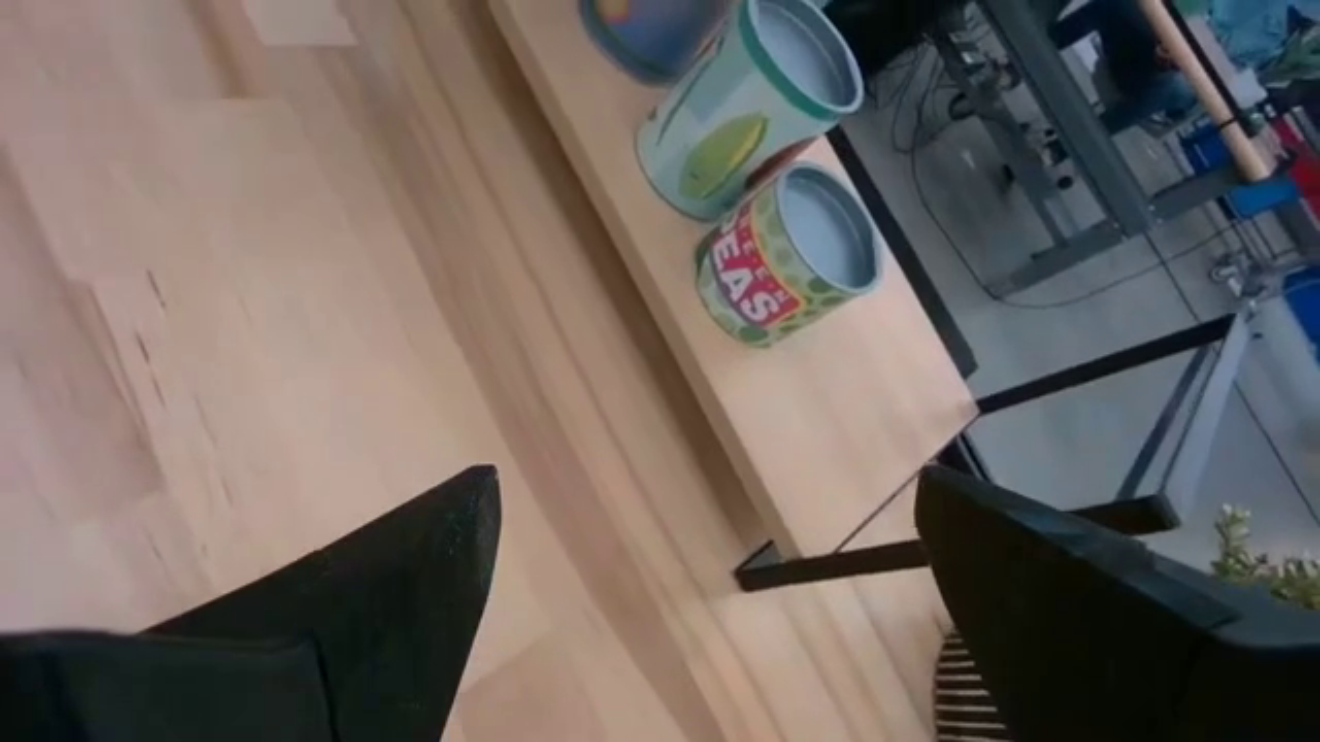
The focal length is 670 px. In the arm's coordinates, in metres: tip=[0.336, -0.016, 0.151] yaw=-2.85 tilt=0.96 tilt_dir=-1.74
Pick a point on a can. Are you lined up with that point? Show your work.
Can: pixel (768, 91)
Spot straight below the gripper: (436, 605)
Offset right in the picture ≈ 0.072 m
Offset up in the picture ≈ 0.186 m
Picture right, in the arm's axes = (cos(yaw), sin(yaw)) = (cos(-2.85), sin(-2.85)) = (-0.958, -0.287)
Picture up, in the arm's axes = (-sin(yaw), cos(yaw)) = (0.287, -0.958)
Move = offset right · picture right + offset up · picture up = 0.072 · (-0.958, -0.287) + 0.186 · (0.287, -0.958) = (-0.016, -0.199) m
Goal = tip + move = (0.336, -0.016) + (-0.016, -0.199) = (0.320, -0.215) m
Length of the move = √((-0.016)² + (-0.199)²) = 0.200 m
Lined up (within 0.02 m)? 0.200 ≥ 0.02, so no
